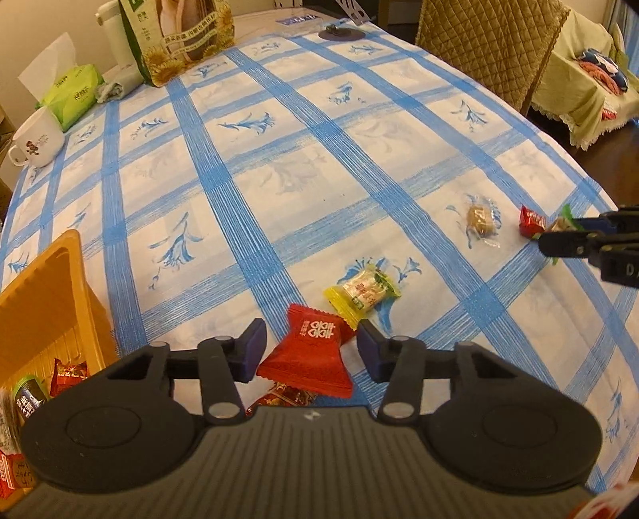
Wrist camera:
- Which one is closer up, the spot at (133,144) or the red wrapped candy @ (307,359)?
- The red wrapped candy @ (307,359).
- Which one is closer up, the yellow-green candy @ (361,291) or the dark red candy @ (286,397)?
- The dark red candy.
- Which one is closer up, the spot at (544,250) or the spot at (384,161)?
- The spot at (544,250).
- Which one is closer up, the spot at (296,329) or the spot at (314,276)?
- The spot at (296,329).
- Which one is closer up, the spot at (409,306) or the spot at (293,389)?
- The spot at (293,389).
